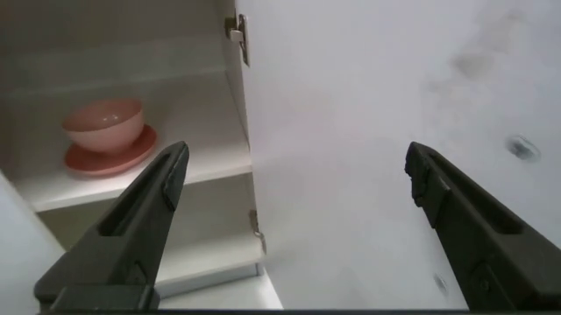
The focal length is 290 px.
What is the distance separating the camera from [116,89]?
73.8 cm

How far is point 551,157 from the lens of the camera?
4.04 inches

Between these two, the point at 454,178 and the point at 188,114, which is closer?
the point at 454,178

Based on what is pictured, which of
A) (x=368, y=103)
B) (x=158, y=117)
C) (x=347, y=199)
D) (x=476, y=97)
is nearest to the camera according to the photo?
(x=476, y=97)

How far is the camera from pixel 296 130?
0.972 feet

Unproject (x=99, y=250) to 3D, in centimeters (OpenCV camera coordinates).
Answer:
(-4.4, 2.2, 7.0)

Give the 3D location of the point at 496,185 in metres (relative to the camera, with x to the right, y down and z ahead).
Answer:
(0.096, 0.011, 0.124)

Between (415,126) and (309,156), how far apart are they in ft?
0.453

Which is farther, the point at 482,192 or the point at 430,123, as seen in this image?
the point at 430,123

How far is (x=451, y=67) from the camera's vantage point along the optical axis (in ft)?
0.415

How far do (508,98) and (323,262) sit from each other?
10.72 inches

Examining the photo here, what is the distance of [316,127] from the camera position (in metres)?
0.254

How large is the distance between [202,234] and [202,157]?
0.918ft

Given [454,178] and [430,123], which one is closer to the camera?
[454,178]

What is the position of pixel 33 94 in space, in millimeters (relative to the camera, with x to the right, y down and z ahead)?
(-630, -170, 729)

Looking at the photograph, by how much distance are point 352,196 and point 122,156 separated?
451mm

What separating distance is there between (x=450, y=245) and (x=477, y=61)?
0.255ft

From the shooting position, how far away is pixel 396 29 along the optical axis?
14.7 centimetres

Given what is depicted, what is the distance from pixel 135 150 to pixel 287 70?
1.248ft

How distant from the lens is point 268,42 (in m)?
0.293

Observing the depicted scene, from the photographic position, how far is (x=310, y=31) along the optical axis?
0.716 feet

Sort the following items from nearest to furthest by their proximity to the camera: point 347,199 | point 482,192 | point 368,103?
point 482,192
point 368,103
point 347,199

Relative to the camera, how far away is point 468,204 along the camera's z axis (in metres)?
0.084
